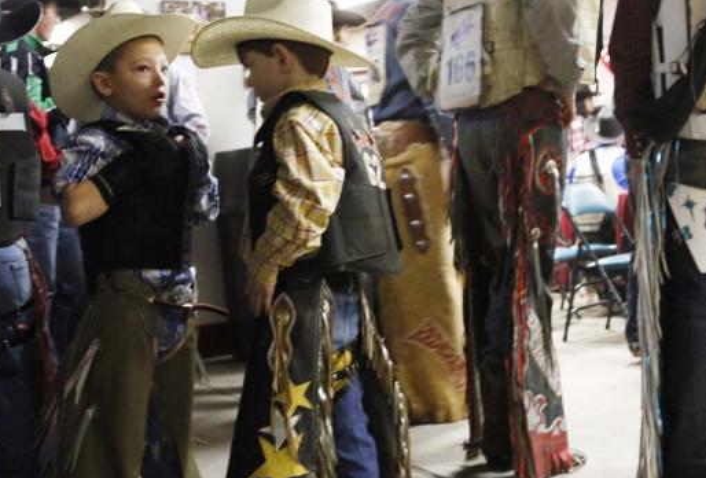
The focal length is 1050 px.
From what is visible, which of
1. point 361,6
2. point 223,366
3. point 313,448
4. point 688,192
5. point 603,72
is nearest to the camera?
point 313,448

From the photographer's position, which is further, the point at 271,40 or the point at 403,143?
the point at 403,143

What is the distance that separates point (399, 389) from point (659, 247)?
2.77ft

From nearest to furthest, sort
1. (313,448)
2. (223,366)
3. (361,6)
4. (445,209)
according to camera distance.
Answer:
(313,448)
(445,209)
(223,366)
(361,6)

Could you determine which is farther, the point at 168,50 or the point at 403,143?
the point at 403,143

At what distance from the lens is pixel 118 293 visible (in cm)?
227

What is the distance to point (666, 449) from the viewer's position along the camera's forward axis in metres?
2.80

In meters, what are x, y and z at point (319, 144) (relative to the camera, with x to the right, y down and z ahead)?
(-0.07, -0.19, 2.16)

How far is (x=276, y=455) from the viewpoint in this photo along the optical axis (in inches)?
85.1

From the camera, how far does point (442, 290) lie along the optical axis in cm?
386

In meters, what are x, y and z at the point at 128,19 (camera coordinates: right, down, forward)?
(-0.49, -0.48, 2.31)

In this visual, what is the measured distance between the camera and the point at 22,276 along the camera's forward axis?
2.45 metres

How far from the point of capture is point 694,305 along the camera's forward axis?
2750 millimetres

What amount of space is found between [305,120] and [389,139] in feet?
5.76

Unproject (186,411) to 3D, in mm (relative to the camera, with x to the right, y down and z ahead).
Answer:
(-376, 388, 2383)

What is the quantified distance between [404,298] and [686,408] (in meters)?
1.31

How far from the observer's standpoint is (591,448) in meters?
3.40

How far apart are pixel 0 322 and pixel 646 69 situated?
176cm

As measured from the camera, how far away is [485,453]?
3.19 meters

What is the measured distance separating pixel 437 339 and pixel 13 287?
185 centimetres

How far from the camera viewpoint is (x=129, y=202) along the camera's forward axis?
228 centimetres

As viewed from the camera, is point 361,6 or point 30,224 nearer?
point 30,224

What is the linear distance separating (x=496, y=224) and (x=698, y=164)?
61 centimetres
